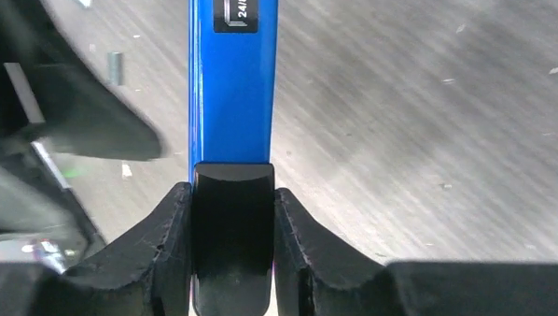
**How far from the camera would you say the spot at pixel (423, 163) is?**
About 221 millimetres.

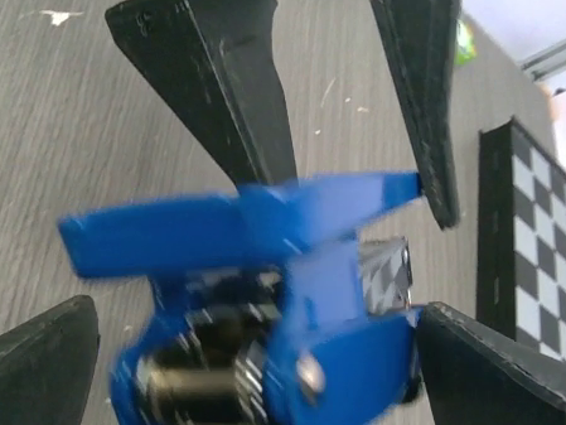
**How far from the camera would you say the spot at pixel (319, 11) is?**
About 458 millimetres.

